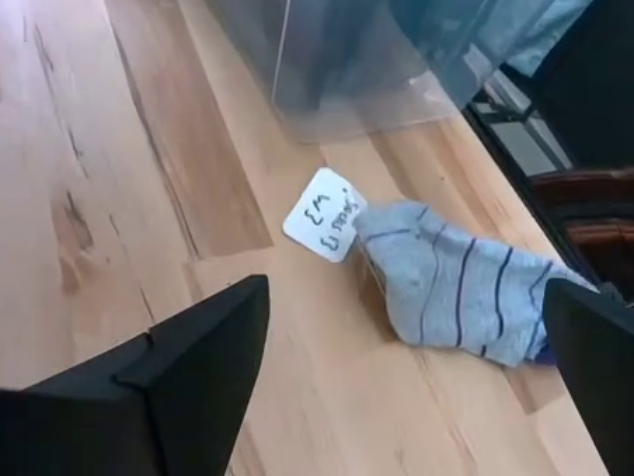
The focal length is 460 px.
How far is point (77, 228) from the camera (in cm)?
19.9
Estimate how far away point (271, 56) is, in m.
0.27
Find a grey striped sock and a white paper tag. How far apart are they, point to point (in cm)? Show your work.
Grey striped sock: at (456, 282), depth ≈ 24.8 cm
White paper tag: at (323, 212), depth ≈ 25.8 cm
Gap in the image plane ≈ 8.3 cm
Depth gap = 25.8 − 24.8 = 1.0 cm
Straight-line distance = √(gap in the image plane² + depth gap²) = √(8.3² + 1.0²) = 8.4 cm
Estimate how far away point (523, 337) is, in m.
0.25
